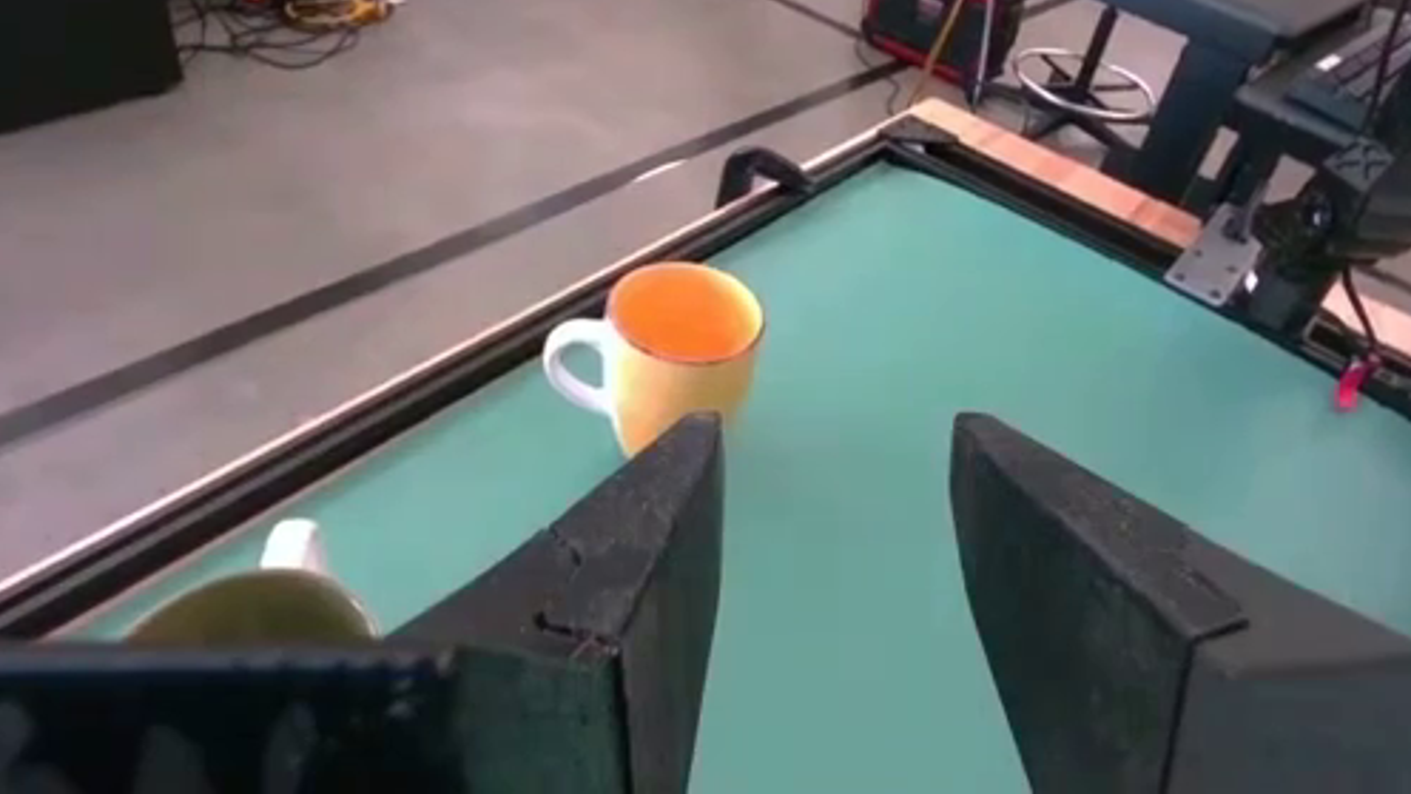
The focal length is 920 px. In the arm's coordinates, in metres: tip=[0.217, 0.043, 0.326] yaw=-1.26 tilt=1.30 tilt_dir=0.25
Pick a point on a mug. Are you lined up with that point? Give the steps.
Mug: at (675, 308)
Going straight down, the gripper lands: below the image
Gap right in the image ≈ -0.006 m
Gap up in the image ≈ 0.352 m
Image right, in the arm's axes = (cos(yaw), sin(yaw)) = (cos(-1.26), sin(-1.26)) = (0.306, -0.952)
Image up, in the arm's axes = (-sin(yaw), cos(yaw)) = (0.952, 0.306)
Move = gap right × image right + gap up × image up = -0.006 × (0.306, -0.952) + 0.352 × (0.952, 0.306) = (0.333, 0.113) m
New position = tip + move = (0.217, 0.043) + (0.333, 0.113) = (0.550, 0.156) m
Length of the move = √(0.333² + 0.113²) = 0.352 m
Lined up (within 0.02 m)? 0.352 ≥ 0.02, so no
